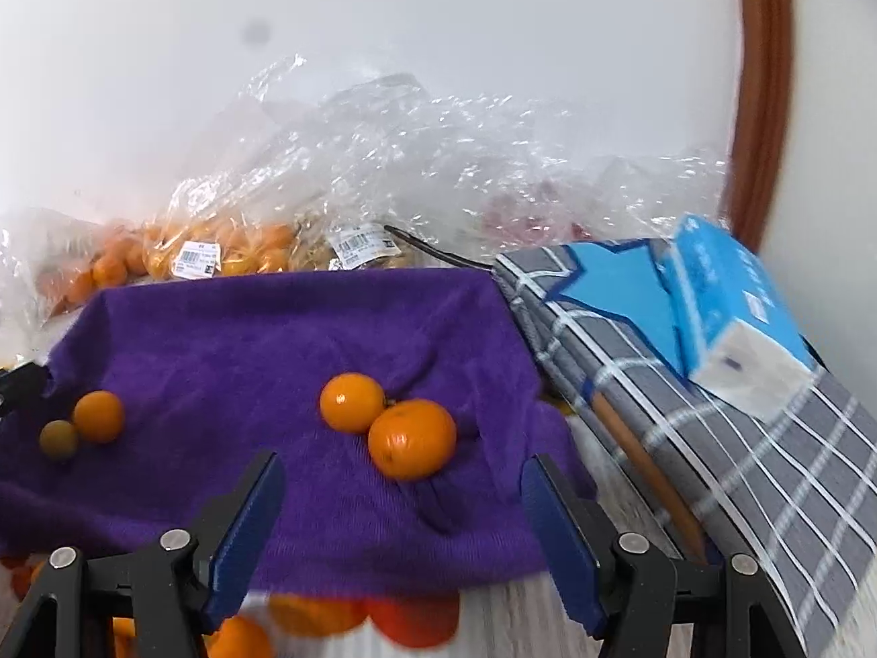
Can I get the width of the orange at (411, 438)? roughly 41 mm
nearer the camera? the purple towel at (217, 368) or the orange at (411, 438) the orange
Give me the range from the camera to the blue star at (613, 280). roughly 267 mm
